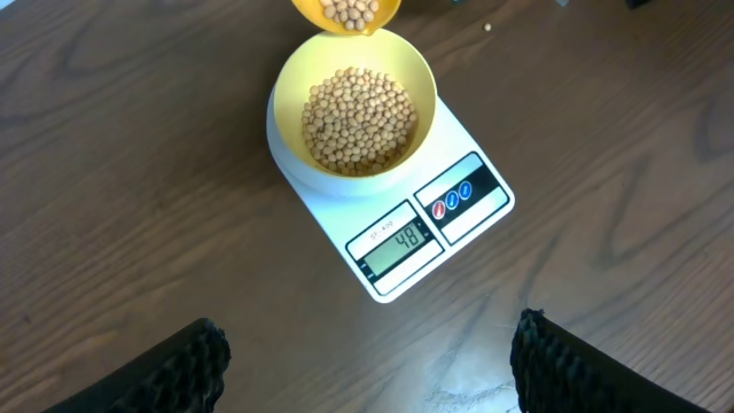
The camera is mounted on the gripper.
Query: Up or down relative to the camera picture to get the arm pointing at the bowl located at x=288, y=80? Tell me briefly.
Result: Nudge it up.
Query: Are the gripper fingertips closer than 60 cm to the stray bean located at x=490, y=26? Write 1 for yes and 0 for no.
Result: 1
Query: Estimate the straight-line distance from the gripper tips to the scale located at x=459, y=224. Tell me briefly.
Result: Distance is 23.8 cm.
Query: Which way to the bowl located at x=288, y=80 from the tool tip, left or right? Tell me briefly.
Result: For the bowl located at x=288, y=80, it's left.
